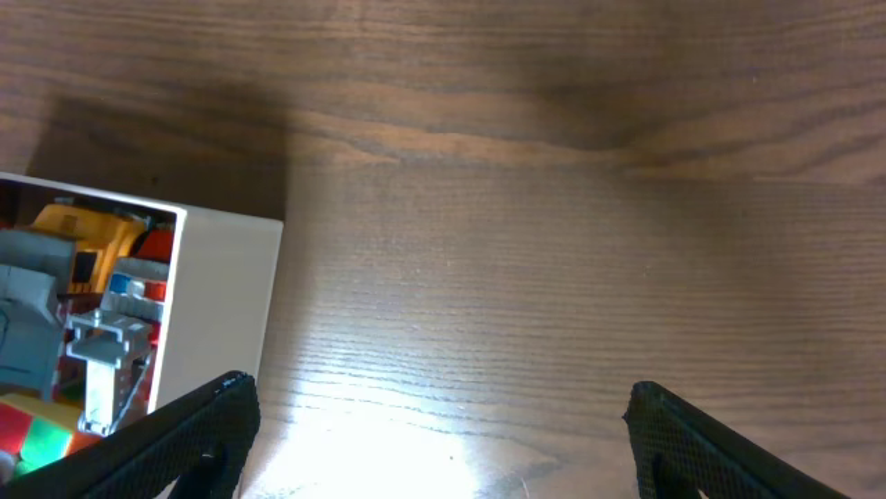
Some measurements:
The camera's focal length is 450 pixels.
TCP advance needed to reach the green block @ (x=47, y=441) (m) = 0.102
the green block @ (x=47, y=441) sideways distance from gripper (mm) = left: 211
